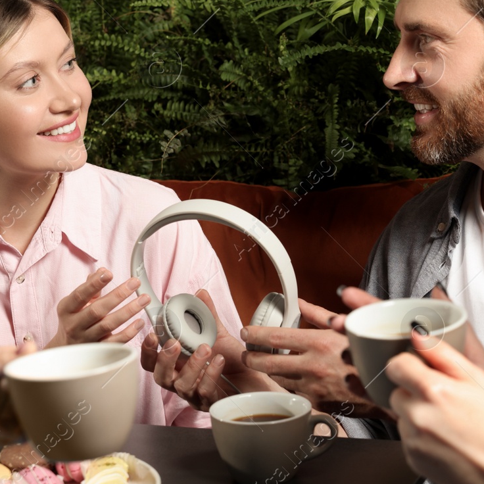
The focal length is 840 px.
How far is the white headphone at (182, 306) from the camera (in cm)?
154.2
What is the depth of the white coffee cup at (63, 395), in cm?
88.4
